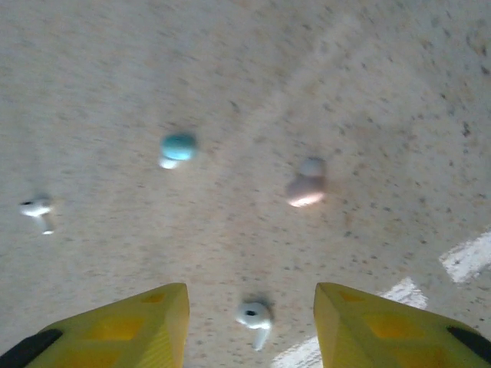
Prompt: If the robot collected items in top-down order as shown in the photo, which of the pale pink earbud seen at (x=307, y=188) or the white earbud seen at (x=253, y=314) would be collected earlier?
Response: the pale pink earbud

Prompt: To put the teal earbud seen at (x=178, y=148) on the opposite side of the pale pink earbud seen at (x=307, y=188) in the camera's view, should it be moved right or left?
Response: right

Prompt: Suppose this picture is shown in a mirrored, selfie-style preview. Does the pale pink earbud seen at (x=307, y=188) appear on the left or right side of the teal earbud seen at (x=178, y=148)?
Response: left

